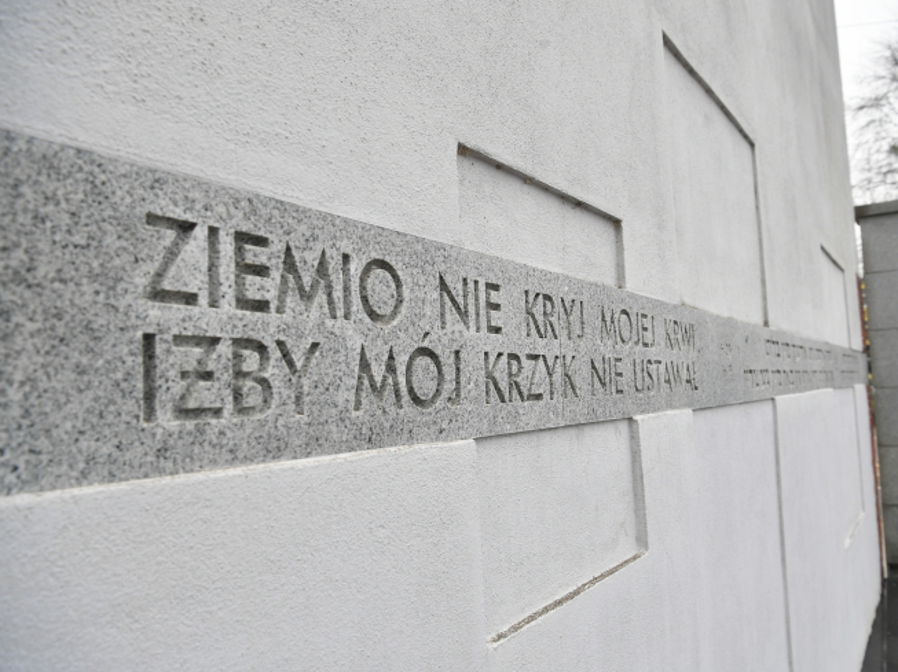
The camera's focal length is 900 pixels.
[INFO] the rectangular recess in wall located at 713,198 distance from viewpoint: 3.4 m
